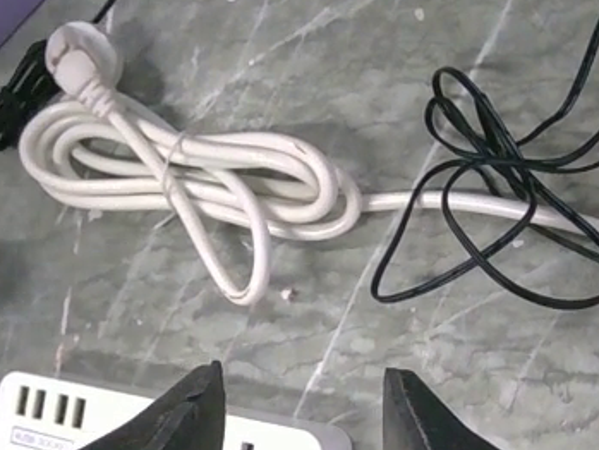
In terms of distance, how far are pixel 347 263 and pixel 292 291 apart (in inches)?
1.06

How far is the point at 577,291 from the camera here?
273mm

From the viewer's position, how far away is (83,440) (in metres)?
0.309

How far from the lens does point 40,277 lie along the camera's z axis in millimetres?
375

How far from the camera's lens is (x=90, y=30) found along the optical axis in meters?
0.354

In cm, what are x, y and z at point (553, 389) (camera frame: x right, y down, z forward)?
(9.5, 6.1, 26.9)

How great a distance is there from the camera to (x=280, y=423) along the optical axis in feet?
0.928

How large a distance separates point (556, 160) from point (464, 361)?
0.084 metres

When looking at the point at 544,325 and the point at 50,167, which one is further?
the point at 50,167

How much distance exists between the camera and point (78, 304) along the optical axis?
0.362 m

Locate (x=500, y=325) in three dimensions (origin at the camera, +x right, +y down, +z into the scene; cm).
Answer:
(7.7, 3.9, 28.1)

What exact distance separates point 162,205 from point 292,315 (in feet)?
0.253

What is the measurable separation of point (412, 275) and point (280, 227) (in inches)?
2.30

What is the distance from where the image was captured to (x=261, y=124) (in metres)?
0.342

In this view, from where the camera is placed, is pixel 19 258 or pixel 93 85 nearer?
pixel 93 85

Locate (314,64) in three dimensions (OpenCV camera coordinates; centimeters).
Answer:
(0.7, -7.0, 33.7)

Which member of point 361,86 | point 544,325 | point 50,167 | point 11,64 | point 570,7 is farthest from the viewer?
point 11,64

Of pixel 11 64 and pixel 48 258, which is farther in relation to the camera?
pixel 11 64

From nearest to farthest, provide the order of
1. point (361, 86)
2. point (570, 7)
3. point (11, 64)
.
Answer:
point (570, 7) → point (361, 86) → point (11, 64)

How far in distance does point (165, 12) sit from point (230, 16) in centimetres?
3.7

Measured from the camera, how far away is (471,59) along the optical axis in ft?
1.012

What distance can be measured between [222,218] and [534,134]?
0.439ft

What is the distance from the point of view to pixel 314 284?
1.034 ft
